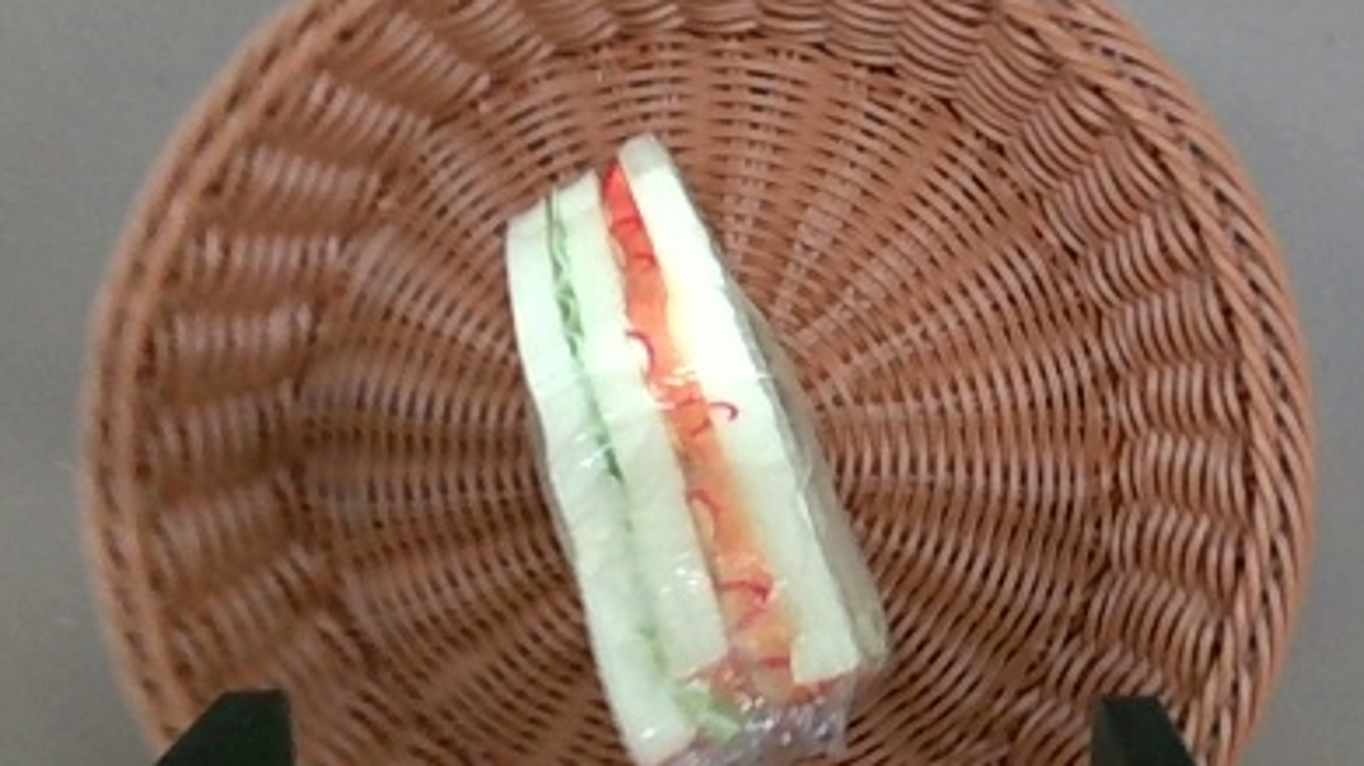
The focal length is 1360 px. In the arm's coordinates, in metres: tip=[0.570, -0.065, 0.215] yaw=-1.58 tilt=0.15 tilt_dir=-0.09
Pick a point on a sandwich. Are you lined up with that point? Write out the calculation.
Sandwich: at (683, 480)
Spot straight below the gripper: (731, 549)
Offset right in the picture: about -0.010 m
Offset up in the picture: about 0.012 m
Picture right, in the arm's axes = (cos(yaw), sin(yaw)) = (cos(-1.58), sin(-1.58)) = (-0.009, -1.000)
Picture up, in the arm's axes = (-sin(yaw), cos(yaw)) = (1.000, -0.009)
Move = offset right * picture right + offset up * picture up = -0.010 * (-0.009, -1.000) + 0.012 * (1.000, -0.009) = (0.012, 0.010) m
Goal = tip + move = (0.570, -0.065) + (0.012, 0.010) = (0.582, -0.055) m
Distance to move = sqrt(0.012^2 + 0.010^2) = 0.016 m
Lined up (within 0.02 m)? 0.016 < 0.02, so yes
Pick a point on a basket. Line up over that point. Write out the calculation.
Basket: at (344, 162)
Spot straight below the gripper: (731, 549)
Offset right in the picture: about -0.101 m
Offset up in the picture: about 0.081 m
Picture right, in the arm's axes = (cos(yaw), sin(yaw)) = (cos(-1.58), sin(-1.58)) = (-0.009, -1.000)
Picture up, in the arm's axes = (-sin(yaw), cos(yaw)) = (1.000, -0.009)
Move = offset right * picture right + offset up * picture up = -0.101 * (-0.009, -1.000) + 0.081 * (1.000, -0.009) = (0.082, 0.100) m
Goal = tip + move = (0.570, -0.065) + (0.082, 0.100) = (0.652, 0.035) m
Distance to move = sqrt(0.082^2 + 0.100^2) = 0.129 m
Lined up before the move (within 0.02 m)? 0.129 >= 0.02, so no
